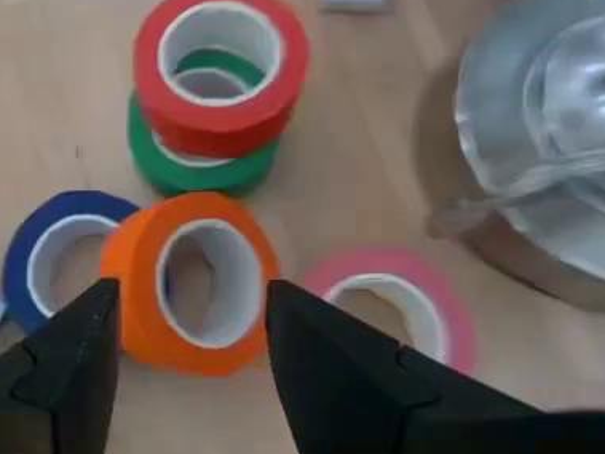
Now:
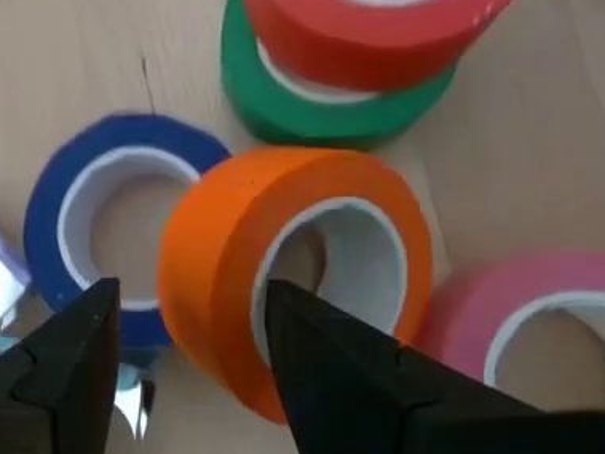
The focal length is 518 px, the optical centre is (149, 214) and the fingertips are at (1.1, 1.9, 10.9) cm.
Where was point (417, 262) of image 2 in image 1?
[266, 264]
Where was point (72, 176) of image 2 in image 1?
[36, 238]
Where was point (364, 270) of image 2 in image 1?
[237, 273]
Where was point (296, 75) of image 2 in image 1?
[178, 152]
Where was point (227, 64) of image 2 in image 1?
[135, 150]
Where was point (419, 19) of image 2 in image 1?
[244, 111]
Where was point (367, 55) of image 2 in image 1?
[216, 135]
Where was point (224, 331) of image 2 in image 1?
[148, 321]
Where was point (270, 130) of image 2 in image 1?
[169, 189]
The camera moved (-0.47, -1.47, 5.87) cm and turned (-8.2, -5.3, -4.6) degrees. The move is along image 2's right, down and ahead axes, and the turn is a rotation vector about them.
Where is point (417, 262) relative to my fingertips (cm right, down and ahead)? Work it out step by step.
Same point in image 1: (266, 264)
Lens distortion: small
Corrected for the turn = (266, 264) rotated by (8.2, 5.3, 4.6) degrees = (315, 201)
Parallax in x = 315 − 417 = -102 px
Pixels from centre = 315 − 149 = 166 px
Depth = (focal length × move right − pixels from centre × move ahead) / parallax = (518 × (-0.47) − 166 × 5.87) / (-102) = (-243.46 − 974.42) / (-102) = -1217.88 / (-102) = 11.9 cm
Right of the camera = (x − centre x) × depth / focal length = (417 − 149) × 11.9 / 518 = 6.2 cm
Down from the camera = (y − centre y) × depth / focal length = (262 − 214) × 11.9 / 518 = 1.1 cm
From the fingertips = (right, down, depth) − fingertips = (6.2, 1.1, 11.9) − (1.1, 1.9, 10.9) = (5.1, -0.8, 1.0) cm
Would the fingertips close on that exact spot? no
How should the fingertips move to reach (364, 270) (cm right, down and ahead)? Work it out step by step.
Same point in image 1: (237, 273)
Lens distortion: small
Corrected for the turn = (237, 273) rotated by (8.2, 5.3, 4.6) degrees = (284, 208)
Parallax in x = 284 − 364 = -80 px
Pixels from centre = 284 − 149 = 135 px
Depth = (focal length × move right − pixels from centre × move ahead) / parallax = (518 × (-0.47) − 135 × 5.87) / (-80) = (-243.46 − 792.45) / (-80) = -1035.91 / (-80) = 12.9 cm
Right of the camera = (x − centre x) × depth / focal length = (364 − 149) × 12.9 / 518 = 5.4 cm
Down from the camera = (y − centre y) × depth / focal length = (270 − 214) × 12.9 / 518 = 1.4 cm
From the fingertips = (right, down, depth) − fingertips = (5.4, 1.4, 12.9) − (1.1, 1.9, 10.9) = (4.3, -0.5, 2.0) cm
Would the fingertips close on that exact spot? no
